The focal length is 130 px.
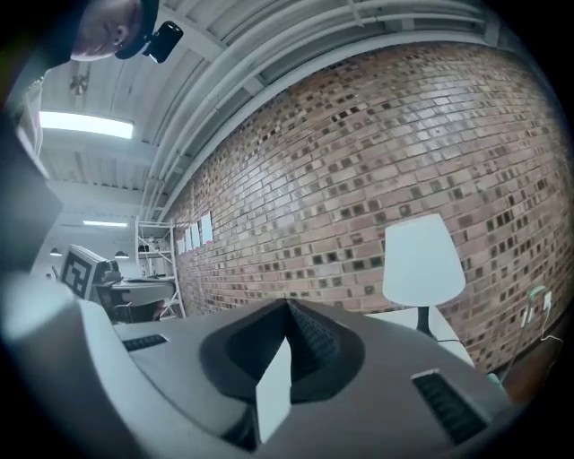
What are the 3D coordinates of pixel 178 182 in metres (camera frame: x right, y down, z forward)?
(-1.982, -0.816, 2.021)

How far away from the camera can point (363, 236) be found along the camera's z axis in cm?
52.9

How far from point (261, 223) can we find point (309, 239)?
336mm

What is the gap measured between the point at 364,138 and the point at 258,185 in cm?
67.5

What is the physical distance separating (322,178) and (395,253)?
0.484 meters

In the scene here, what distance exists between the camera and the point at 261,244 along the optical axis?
83.2 centimetres

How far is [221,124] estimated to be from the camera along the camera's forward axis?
4.230ft

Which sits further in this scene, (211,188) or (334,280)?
(211,188)

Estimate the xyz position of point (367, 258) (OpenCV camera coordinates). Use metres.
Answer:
(0.348, 0.137, 0.514)

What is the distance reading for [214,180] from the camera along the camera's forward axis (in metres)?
1.201

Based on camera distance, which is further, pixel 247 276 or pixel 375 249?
pixel 247 276

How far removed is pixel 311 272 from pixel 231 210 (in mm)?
757

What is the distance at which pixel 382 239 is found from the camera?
0.486 meters

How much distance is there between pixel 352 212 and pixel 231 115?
5.386 ft

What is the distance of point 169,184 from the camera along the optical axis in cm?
207.9

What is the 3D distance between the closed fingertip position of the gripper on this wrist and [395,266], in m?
0.317

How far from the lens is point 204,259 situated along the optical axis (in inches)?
49.25

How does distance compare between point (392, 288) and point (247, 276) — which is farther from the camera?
point (247, 276)

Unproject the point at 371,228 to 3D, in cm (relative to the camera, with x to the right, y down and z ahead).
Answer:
(36.4, 0.6, 51.2)

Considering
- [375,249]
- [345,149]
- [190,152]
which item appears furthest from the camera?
[190,152]

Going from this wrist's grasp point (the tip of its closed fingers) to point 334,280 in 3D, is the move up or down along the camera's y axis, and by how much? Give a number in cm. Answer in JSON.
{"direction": "down", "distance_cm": 19.8}

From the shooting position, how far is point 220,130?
4.219ft

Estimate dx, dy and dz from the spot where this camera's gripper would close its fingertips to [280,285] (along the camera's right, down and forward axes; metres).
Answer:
(-0.025, 0.290, 0.636)

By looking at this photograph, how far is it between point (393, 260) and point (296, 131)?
2.767 ft

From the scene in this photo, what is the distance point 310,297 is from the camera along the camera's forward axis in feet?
2.094

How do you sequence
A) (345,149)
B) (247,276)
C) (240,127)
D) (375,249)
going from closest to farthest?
(375,249)
(345,149)
(247,276)
(240,127)

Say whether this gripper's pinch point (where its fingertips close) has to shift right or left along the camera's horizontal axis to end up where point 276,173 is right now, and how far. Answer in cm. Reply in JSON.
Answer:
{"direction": "left", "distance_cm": 4.9}
